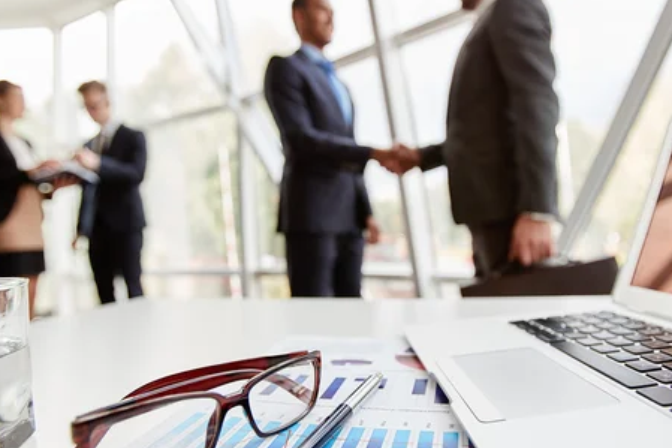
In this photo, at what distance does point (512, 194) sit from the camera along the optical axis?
1.31m

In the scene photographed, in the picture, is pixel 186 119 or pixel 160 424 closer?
pixel 160 424

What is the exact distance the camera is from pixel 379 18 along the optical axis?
2.58m

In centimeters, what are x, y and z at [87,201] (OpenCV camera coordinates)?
(-157, -14, 283)

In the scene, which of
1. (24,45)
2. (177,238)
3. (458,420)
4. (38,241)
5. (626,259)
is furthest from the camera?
(177,238)

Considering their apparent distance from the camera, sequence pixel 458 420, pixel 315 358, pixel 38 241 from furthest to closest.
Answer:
pixel 38 241 > pixel 315 358 > pixel 458 420

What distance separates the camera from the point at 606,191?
199cm

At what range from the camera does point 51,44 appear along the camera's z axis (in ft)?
14.6

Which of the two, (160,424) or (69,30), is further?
(69,30)

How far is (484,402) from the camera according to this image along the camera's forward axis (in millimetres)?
342

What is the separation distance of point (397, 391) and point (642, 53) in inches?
75.6

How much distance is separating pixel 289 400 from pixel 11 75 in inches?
125

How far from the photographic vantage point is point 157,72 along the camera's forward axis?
4.37 metres

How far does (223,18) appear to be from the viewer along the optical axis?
3704mm

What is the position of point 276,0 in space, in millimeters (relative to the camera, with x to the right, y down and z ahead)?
(-457, -1730, 3405)

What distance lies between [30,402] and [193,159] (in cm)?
422

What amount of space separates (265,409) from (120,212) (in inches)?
99.5

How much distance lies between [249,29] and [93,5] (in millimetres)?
1436

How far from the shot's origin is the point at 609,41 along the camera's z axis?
183 centimetres

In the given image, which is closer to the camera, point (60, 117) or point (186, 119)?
point (186, 119)

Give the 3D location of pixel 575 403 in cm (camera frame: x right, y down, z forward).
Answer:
(19, 14, 33)

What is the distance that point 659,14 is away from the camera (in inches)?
64.2

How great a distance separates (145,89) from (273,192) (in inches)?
69.3
